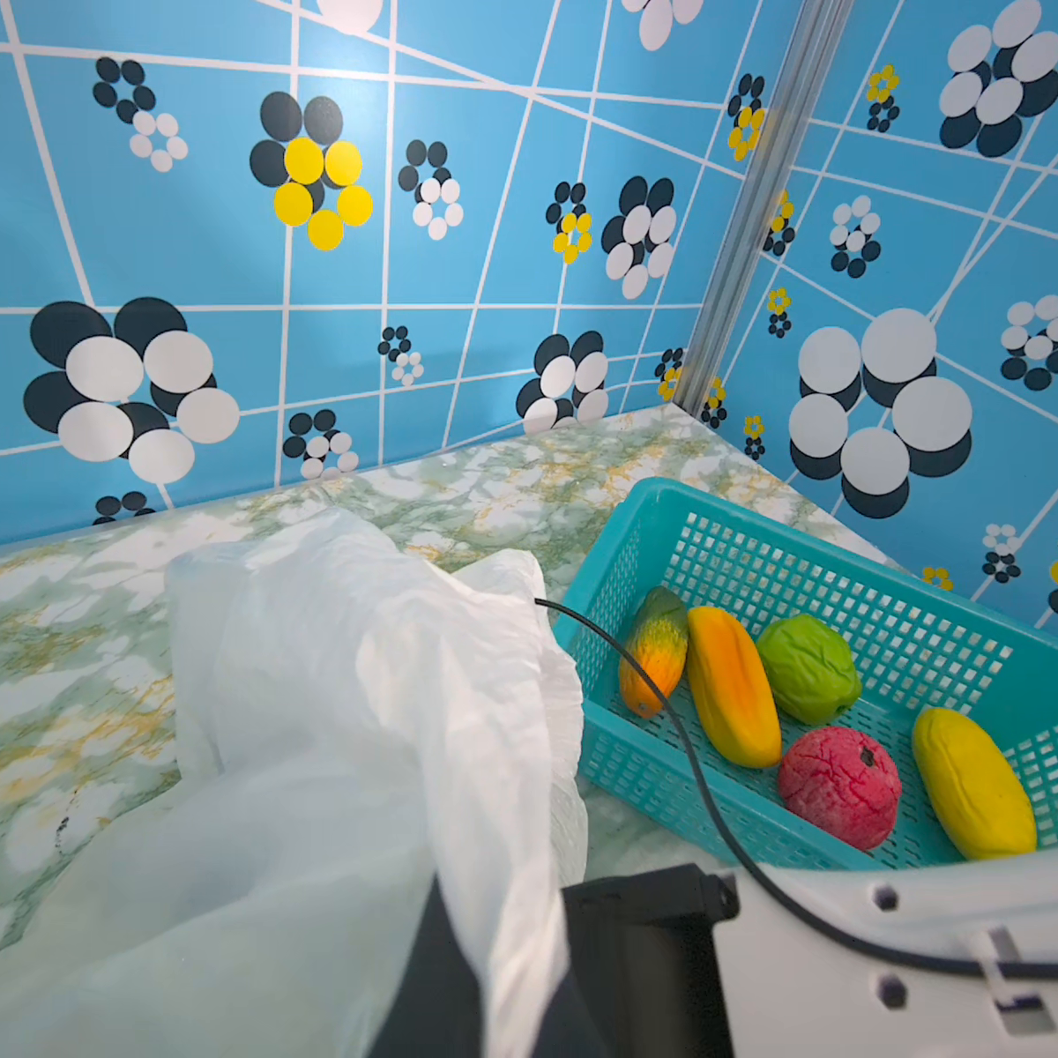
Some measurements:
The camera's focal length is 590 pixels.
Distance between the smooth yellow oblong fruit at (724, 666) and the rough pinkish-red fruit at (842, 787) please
10.1 centimetres

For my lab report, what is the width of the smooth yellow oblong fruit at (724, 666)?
5.6 centimetres

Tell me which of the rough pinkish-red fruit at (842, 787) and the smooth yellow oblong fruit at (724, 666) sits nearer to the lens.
The rough pinkish-red fruit

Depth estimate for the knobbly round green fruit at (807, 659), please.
44.7 centimetres

